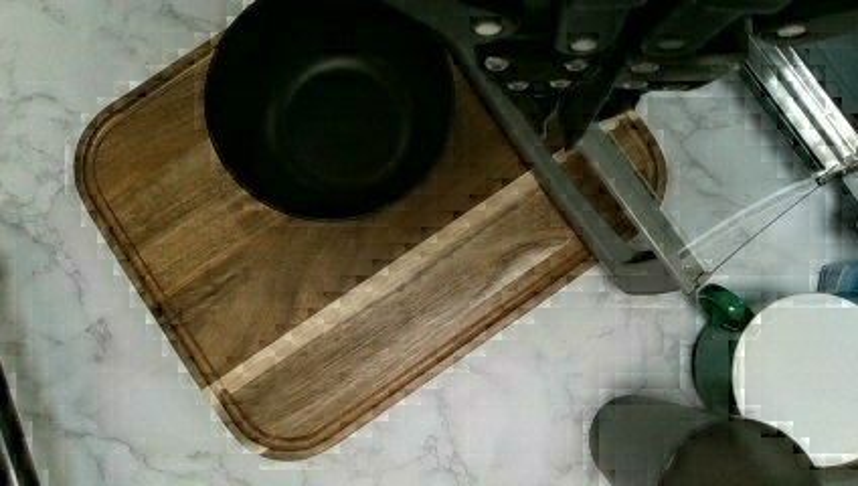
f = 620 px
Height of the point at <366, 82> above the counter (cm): 1.8
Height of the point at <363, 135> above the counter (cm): 1.7
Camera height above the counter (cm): 49.2
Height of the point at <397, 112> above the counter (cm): 1.8
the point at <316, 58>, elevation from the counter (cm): 2.4
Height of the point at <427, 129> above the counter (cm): 3.8
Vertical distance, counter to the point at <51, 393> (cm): 0.0
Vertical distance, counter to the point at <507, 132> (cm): 2.2
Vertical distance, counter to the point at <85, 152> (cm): 1.5
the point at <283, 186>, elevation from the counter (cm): 3.8
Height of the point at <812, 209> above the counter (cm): 0.0
